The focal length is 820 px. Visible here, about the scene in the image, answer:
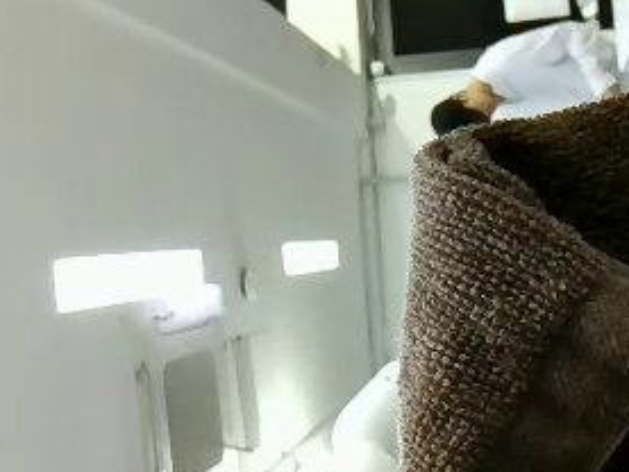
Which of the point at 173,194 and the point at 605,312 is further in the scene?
the point at 173,194

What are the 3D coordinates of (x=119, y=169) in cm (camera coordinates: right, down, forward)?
(-73.6, -25.2, 305.7)

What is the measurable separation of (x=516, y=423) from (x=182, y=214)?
3.430 metres

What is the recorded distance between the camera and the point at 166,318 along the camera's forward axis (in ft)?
10.734

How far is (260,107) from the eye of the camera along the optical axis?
4423 mm

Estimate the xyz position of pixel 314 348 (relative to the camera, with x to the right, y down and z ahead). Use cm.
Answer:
(-0.6, 63.7, 469.5)

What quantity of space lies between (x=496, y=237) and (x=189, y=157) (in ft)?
11.671

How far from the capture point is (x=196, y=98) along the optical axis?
3.733 m

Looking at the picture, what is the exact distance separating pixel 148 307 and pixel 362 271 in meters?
2.752

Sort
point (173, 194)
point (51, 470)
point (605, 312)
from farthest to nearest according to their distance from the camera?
1. point (173, 194)
2. point (51, 470)
3. point (605, 312)

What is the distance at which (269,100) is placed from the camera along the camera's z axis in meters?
4.568

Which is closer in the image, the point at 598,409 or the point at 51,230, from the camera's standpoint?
the point at 598,409

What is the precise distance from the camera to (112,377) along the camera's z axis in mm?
2860

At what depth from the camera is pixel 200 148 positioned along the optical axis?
3.733m

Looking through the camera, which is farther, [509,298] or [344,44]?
[344,44]

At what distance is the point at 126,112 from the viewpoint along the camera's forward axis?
3126 mm

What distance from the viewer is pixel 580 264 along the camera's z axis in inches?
4.06

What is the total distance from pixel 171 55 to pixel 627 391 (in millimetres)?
3574

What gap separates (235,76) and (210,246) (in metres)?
0.955

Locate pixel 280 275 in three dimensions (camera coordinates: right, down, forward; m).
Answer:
(-0.185, 0.210, 4.426)

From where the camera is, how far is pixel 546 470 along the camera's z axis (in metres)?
0.104

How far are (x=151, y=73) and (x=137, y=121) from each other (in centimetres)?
25.8

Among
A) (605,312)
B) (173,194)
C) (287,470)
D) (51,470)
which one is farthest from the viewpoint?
(287,470)
